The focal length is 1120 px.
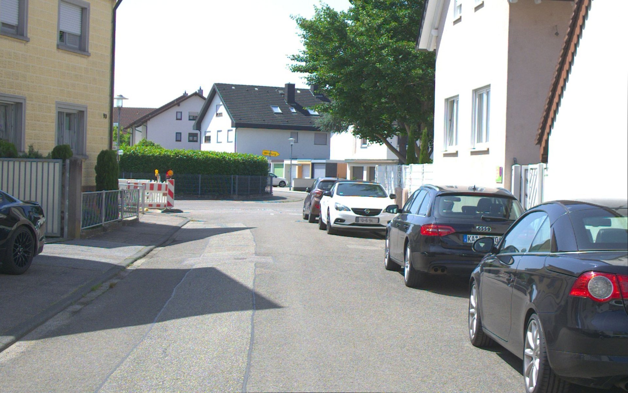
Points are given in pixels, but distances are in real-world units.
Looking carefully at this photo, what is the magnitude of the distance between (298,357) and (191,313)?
3.05m

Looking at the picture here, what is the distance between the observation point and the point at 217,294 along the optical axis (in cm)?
1408

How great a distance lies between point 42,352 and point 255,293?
4.51 m

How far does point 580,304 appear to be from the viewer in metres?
7.02

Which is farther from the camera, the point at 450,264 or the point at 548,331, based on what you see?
the point at 450,264

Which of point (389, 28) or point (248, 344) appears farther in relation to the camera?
point (389, 28)

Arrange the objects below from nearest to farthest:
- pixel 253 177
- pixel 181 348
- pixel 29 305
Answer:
1. pixel 181 348
2. pixel 29 305
3. pixel 253 177

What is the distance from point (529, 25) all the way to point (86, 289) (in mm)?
10987

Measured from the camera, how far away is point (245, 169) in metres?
61.1

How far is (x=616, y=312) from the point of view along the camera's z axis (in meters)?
6.97

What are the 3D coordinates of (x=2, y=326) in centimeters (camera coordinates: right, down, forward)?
(-302, 129, 1095)

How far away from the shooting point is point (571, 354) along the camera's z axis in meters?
7.06

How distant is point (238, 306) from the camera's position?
12830 millimetres

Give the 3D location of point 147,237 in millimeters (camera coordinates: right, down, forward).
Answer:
(-3805, 1037, 25862)

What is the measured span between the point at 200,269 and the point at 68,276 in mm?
2708

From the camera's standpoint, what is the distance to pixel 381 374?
874 centimetres

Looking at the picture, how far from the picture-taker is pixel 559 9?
71.7 ft

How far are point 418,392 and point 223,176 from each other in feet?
170

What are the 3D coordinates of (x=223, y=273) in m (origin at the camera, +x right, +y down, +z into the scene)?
(-1.35, 1.22, 17.05)

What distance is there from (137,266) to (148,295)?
4460mm

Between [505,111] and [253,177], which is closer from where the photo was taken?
[505,111]

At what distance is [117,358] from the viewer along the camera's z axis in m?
9.30

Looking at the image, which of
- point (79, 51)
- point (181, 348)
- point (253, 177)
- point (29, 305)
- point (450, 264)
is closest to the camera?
point (181, 348)
